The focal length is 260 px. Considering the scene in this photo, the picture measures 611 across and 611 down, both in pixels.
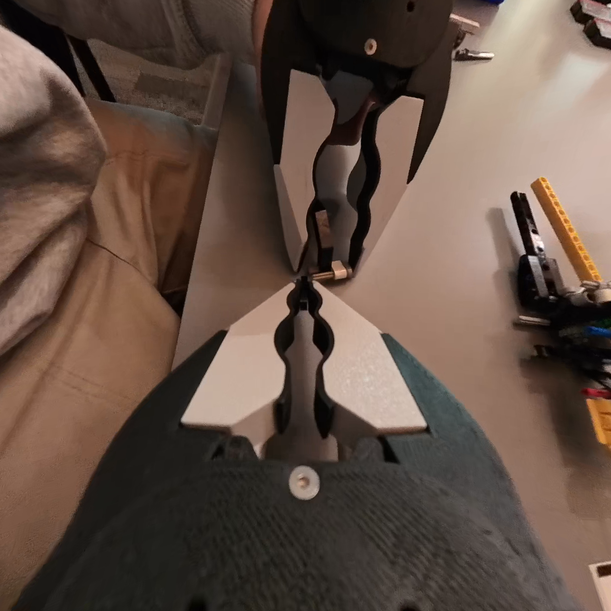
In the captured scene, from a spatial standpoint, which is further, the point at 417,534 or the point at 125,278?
the point at 125,278

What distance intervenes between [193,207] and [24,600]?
0.274 metres

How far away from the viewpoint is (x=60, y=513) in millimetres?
140

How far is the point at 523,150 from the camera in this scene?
0.264 metres

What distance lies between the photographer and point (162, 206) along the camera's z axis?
0.819ft

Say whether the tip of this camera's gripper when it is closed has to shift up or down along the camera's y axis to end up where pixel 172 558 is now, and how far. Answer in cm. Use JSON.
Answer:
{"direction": "down", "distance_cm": 5.5}

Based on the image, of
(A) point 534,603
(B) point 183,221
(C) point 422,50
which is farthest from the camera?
(B) point 183,221

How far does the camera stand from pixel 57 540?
0.447 ft

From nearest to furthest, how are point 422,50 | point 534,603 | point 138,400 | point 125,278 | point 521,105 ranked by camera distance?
point 534,603
point 422,50
point 138,400
point 125,278
point 521,105

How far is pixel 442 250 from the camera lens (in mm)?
203

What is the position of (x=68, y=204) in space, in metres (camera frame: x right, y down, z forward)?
(-0.144, -0.061, 0.155)

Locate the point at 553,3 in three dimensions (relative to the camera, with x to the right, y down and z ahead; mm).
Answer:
(398, -484, 411)

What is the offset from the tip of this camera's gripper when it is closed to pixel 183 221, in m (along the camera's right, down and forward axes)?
(-0.123, -0.070, 0.105)

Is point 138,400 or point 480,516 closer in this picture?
point 480,516

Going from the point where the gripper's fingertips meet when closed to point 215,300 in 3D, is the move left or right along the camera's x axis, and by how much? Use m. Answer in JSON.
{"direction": "left", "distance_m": 0.056}

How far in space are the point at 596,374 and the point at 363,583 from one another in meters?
0.231

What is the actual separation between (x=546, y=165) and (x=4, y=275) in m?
0.441

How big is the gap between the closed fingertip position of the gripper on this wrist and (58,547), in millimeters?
129

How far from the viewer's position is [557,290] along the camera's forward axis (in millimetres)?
186

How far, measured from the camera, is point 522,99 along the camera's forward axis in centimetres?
29.8

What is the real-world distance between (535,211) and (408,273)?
15.3 cm

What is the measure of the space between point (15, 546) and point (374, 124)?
0.943 feet

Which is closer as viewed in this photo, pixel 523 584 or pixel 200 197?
pixel 523 584

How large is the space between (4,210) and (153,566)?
7.27 inches

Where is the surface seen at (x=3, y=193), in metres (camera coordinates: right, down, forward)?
(-0.155, -0.058, 0.132)

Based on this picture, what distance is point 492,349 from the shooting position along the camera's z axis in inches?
7.03

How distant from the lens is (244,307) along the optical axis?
16.3 centimetres
